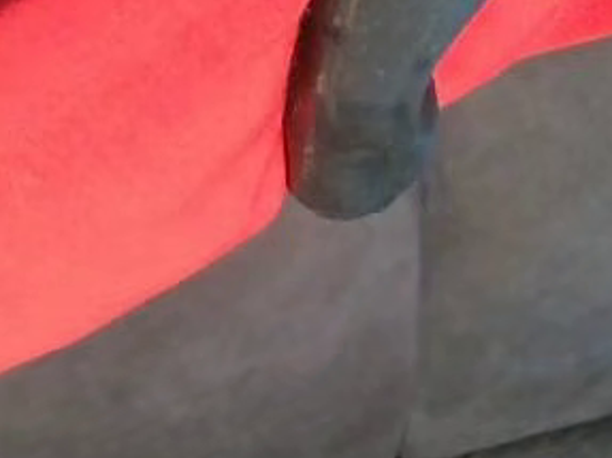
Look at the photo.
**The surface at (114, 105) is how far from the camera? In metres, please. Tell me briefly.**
In camera coordinates, the surface at (114, 105) has a depth of 0.059 m.

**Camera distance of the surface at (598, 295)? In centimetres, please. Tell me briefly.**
The range from the camera to the surface at (598, 295) is 70.0 cm.

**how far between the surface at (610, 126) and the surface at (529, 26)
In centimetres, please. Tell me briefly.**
The surface at (529, 26) lies at a distance from the surface at (610, 126) of about 52.0 cm.

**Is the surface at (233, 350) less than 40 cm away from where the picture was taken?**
no

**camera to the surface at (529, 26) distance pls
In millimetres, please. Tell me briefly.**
The range from the camera to the surface at (529, 26) is 104 mm.

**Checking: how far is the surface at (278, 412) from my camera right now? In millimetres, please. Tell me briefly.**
Relative to the camera, the surface at (278, 412) sits at a depth of 709 mm.

